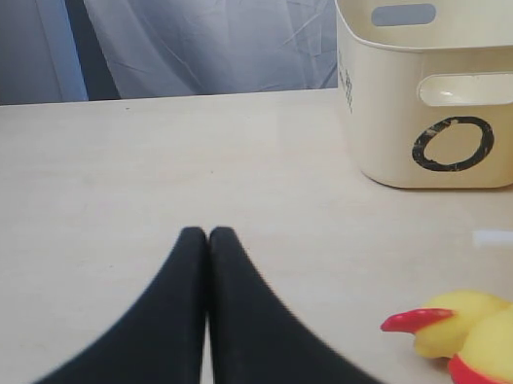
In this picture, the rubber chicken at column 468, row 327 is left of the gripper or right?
For the rubber chicken at column 468, row 327, it's right.
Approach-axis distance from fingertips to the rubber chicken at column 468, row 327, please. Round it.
0.11 m.
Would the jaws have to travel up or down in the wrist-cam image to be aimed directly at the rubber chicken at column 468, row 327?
Down, as the camera sees it.
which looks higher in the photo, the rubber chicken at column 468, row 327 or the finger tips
In the photo, the finger tips appear higher than the rubber chicken at column 468, row 327.
